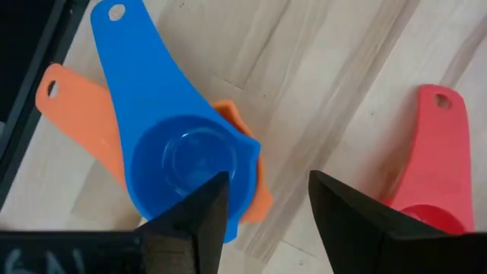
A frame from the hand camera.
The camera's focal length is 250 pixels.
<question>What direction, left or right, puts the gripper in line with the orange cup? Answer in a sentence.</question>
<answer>With respect to the fingers, the orange cup is located on the left.</answer>
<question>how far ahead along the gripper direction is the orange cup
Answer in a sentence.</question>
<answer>Counting only the direction the gripper points, the orange cup is ahead of the jaw tips by 1.4 inches.</answer>
